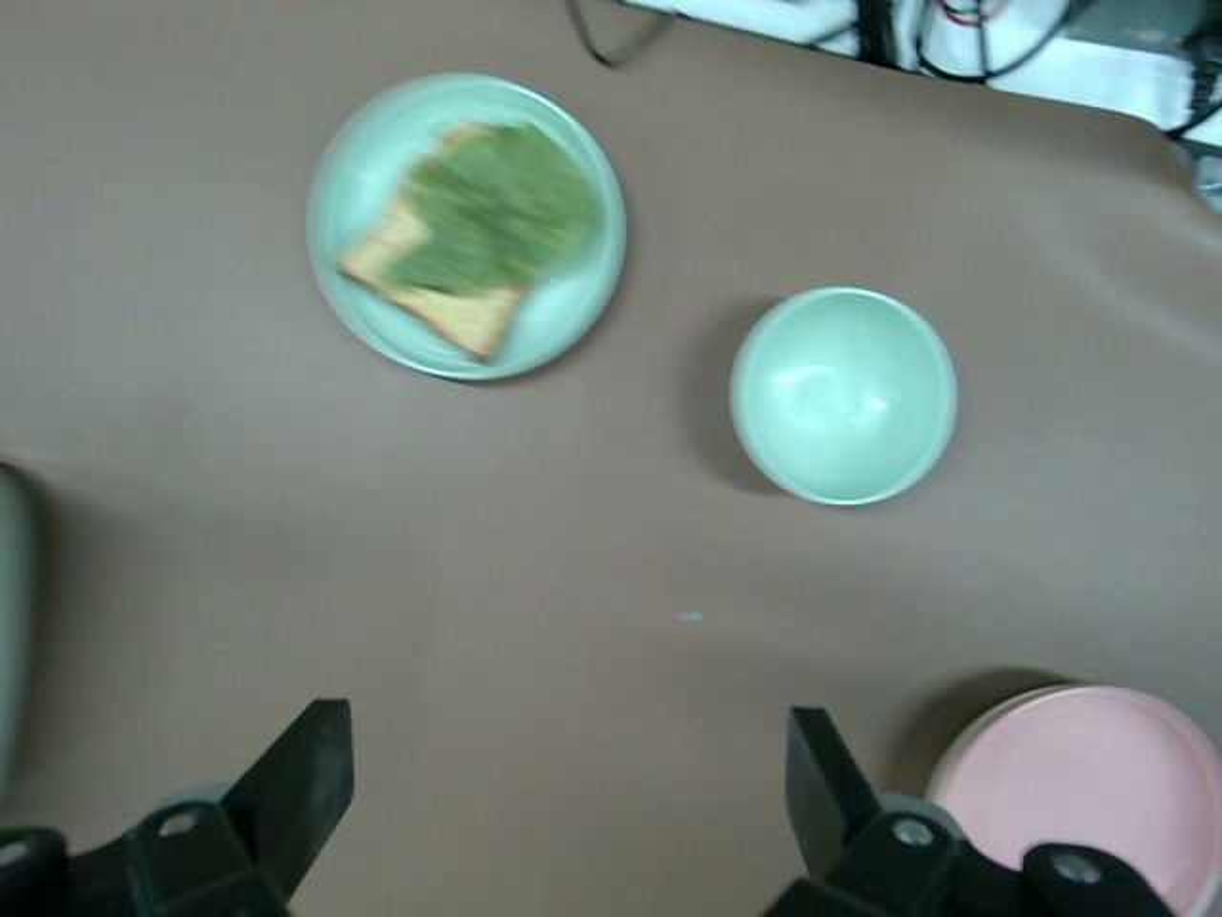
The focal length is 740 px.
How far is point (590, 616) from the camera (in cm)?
50.9
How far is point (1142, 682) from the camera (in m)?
0.510
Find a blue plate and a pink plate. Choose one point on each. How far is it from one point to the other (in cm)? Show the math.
Blue plate: at (396, 128), depth ≈ 49.7 cm
Pink plate: at (1093, 765), depth ≈ 49.5 cm
Difference across the image ≈ 63.7 cm
Depth difference = 49.7 - 49.5 = 0.2 cm
Distance = sqrt(difference across the image^2 + depth difference^2) = sqrt(63.7^2 + 0.2^2) = 63.7 cm
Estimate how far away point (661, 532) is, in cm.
50.9
